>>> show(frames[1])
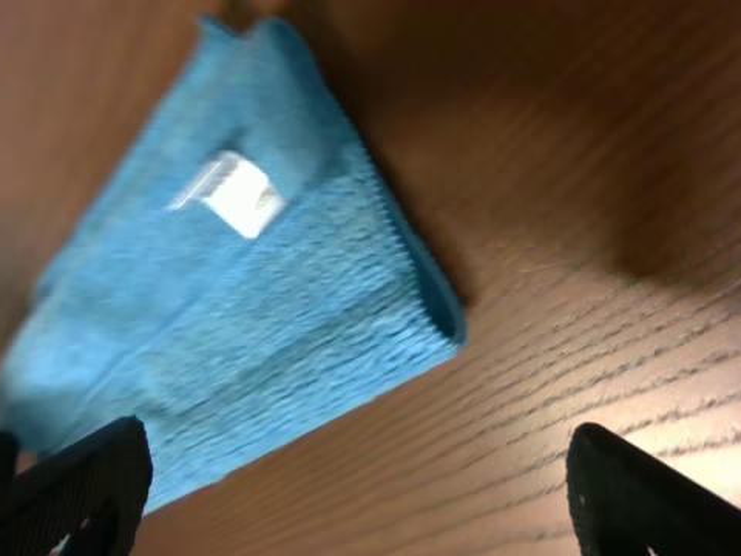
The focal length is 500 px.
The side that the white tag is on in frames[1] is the left.
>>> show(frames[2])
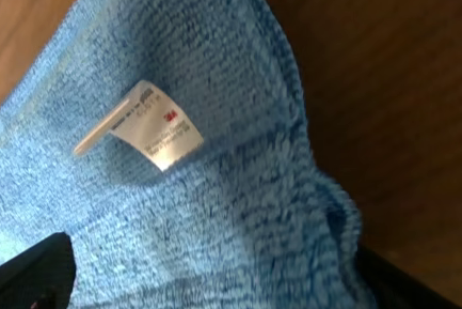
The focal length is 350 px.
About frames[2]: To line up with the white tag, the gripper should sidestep left.
